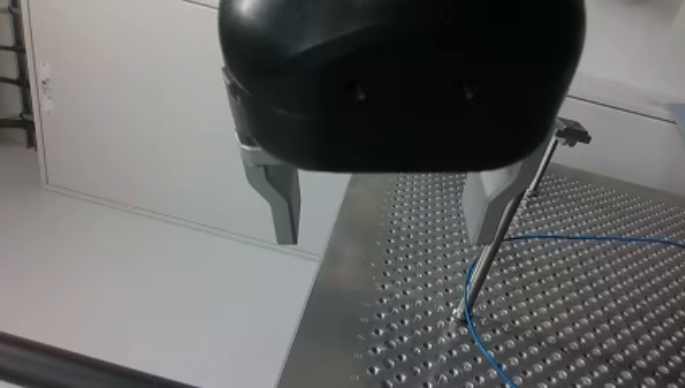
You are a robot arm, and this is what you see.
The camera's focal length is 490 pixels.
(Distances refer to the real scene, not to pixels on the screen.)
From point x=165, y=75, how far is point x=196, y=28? about 0.17 m
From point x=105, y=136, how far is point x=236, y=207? about 0.44 m
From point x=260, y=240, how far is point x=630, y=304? about 1.22 m
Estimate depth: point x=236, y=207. about 1.54 m
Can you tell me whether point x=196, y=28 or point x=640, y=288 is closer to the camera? point x=640, y=288
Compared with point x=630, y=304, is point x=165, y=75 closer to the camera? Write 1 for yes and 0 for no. 0
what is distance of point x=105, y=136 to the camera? about 1.49 m
